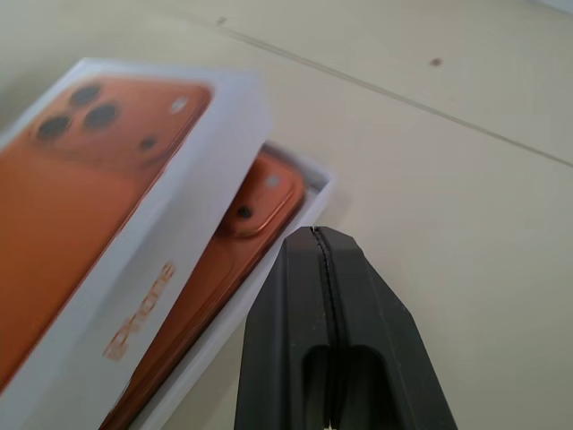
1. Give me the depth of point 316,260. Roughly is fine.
About 7 cm
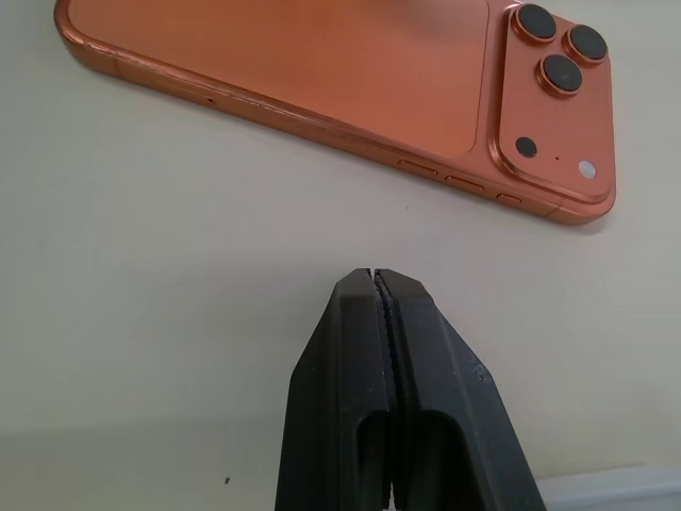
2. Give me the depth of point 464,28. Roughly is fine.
About 13 cm
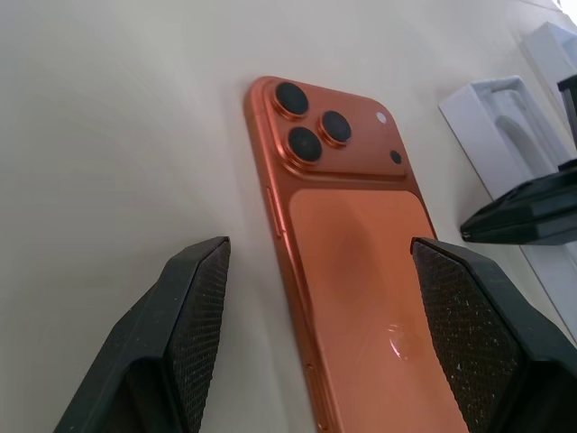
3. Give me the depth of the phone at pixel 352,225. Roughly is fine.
About 12 cm
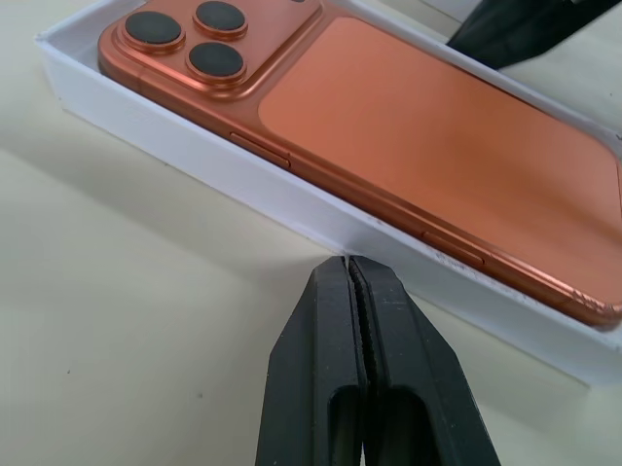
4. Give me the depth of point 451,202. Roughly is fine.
About 10 cm
